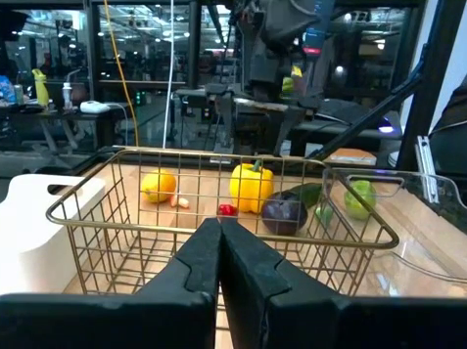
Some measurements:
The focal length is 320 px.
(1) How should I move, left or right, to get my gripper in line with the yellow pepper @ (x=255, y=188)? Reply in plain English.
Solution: To reach the yellow pepper @ (x=255, y=188), the hand has to go right.
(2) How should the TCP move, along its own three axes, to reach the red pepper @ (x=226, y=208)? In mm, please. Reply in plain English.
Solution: The fingertips will meet the red pepper @ (x=226, y=208) after a gripper-frame move of 45 mm to the right, 170 mm down and 372 mm forward.
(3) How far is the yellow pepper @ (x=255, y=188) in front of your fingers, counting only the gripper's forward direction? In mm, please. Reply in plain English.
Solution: For the fingertips to be even with the yellow pepper @ (x=255, y=188), the arm must advance 370 mm.
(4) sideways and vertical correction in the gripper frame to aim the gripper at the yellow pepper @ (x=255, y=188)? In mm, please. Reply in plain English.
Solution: In gripper coordinates, pointing the fingers straight at the yellow pepper @ (x=255, y=188) calls for a shift of 89 mm to the right and 133 mm down.
